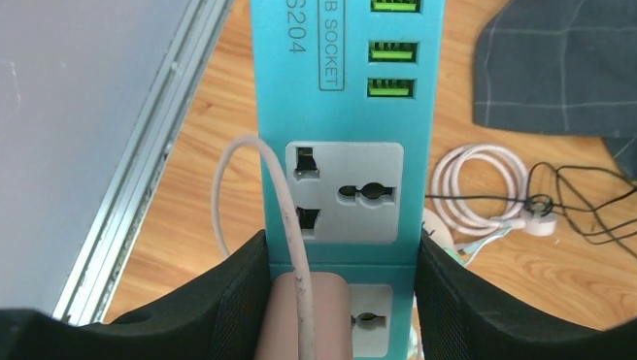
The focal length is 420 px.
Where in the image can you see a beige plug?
[333,333]

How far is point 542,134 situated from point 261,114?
446 mm

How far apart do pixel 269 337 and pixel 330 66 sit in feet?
0.229

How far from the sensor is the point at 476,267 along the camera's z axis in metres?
0.434

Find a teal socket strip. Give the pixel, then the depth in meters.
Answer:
[346, 139], 0.114 meters

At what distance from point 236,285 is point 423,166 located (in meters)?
0.059

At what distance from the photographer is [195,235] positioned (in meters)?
0.429

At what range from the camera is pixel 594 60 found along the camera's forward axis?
1.493 ft

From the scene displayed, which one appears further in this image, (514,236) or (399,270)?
(514,236)

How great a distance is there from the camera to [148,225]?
0.428 metres

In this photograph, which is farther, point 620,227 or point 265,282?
point 620,227

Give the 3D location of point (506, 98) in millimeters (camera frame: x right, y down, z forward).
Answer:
(213, -93, 461)

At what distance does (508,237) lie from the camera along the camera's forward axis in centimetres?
44.2

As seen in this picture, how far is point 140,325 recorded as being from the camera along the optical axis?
0.068 meters

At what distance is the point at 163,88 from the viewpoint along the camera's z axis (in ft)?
1.617

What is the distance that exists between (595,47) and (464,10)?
15.4cm

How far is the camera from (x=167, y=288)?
16.48 inches

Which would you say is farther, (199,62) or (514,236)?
(199,62)

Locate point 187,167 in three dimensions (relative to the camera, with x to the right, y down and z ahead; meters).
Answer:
(-0.133, -0.013, 0.441)
